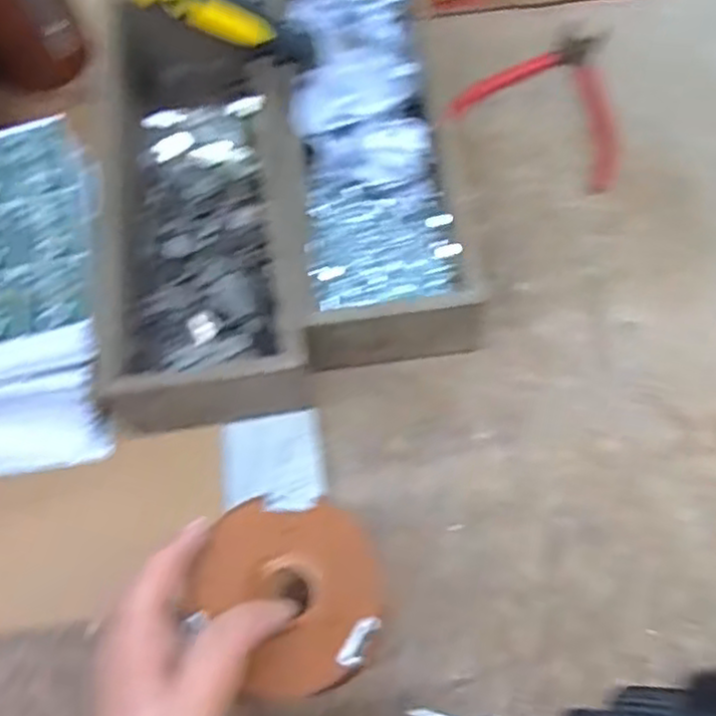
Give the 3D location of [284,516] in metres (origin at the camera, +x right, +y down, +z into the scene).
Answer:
(-0.030, 0.066, 0.302)

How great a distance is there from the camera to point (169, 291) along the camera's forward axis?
41.0 centimetres

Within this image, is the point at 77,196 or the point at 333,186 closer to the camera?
the point at 77,196

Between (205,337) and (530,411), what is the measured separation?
0.617 ft

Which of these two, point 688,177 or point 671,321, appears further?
point 688,177

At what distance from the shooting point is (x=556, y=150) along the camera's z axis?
0.48 m

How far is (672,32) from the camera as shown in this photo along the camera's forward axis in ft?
1.77

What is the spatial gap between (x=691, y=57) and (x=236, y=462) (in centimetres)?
44.5

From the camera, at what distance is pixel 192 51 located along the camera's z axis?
546mm

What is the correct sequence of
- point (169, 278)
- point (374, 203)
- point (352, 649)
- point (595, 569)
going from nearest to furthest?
1. point (352, 649)
2. point (595, 569)
3. point (169, 278)
4. point (374, 203)

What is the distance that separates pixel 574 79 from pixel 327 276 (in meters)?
0.24

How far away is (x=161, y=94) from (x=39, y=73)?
8.0cm

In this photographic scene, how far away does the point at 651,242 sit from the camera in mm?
453

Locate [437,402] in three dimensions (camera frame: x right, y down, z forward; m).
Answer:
(0.046, 0.026, 0.418)

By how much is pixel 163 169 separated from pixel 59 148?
6.9 cm

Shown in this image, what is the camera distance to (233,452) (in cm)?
39.9

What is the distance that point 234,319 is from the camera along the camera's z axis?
401mm

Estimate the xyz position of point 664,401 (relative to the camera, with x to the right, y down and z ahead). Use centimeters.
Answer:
(17.9, 2.5, 41.3)

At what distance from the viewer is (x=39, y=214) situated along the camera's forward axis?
40.9 centimetres

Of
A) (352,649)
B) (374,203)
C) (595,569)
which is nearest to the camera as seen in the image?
(352,649)

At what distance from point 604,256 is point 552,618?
0.727ft

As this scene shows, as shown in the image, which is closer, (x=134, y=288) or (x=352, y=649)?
(x=352, y=649)

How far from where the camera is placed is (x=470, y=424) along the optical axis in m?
0.41
